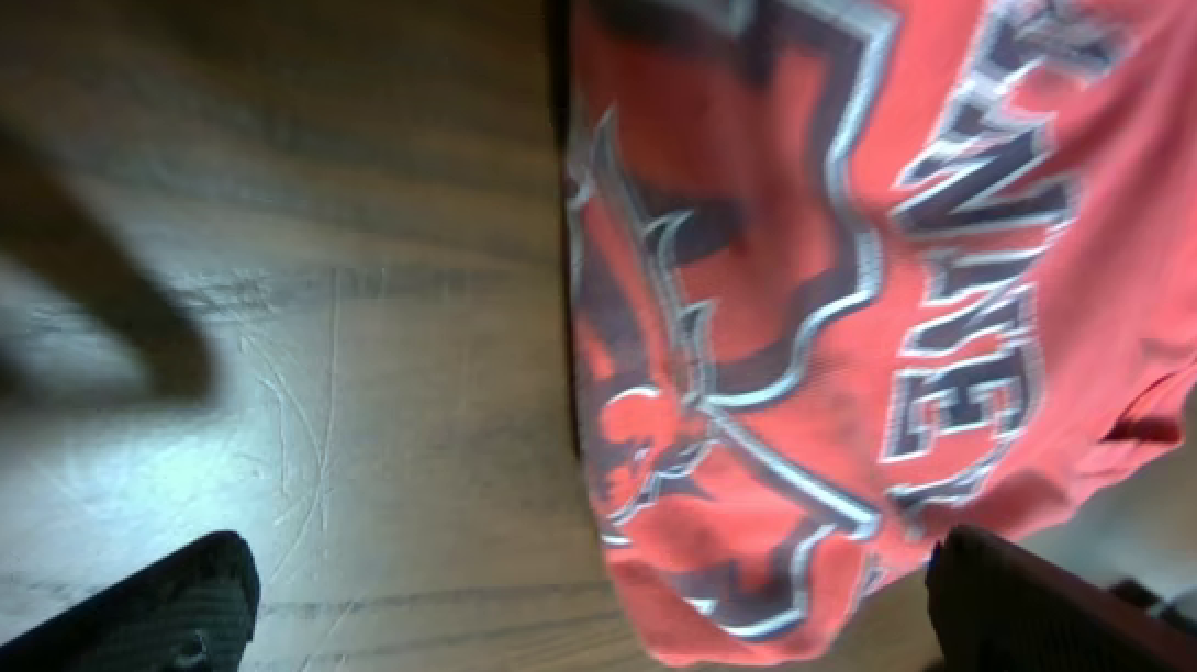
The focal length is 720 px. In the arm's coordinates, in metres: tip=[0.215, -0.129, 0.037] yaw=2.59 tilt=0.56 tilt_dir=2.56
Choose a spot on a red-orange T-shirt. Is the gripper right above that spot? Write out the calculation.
Red-orange T-shirt: pixel (932, 117)
Going straight down, the gripper lands at: (447, 391)
Gap right in the image ≈ 0.072 m
Gap up in the image ≈ 0.049 m
Image right, in the arm's axes = (cos(yaw), sin(yaw)) = (cos(2.59), sin(2.59)) = (-0.852, 0.524)
Image up, in the arm's axes = (-sin(yaw), cos(yaw)) = (-0.524, -0.852)
Move = gap right × image right + gap up × image up = 0.072 × (-0.852, 0.524) + 0.049 × (-0.524, -0.852) = (-0.087, -0.004) m
Target = tip + move = (0.215, -0.129) + (-0.087, -0.004) = (0.128, -0.133) m
Distance to move = √((-0.087)² + (-0.004)²) = 0.087 m
Lined up (within 0.02 m)? 0.087 ≥ 0.02, so no
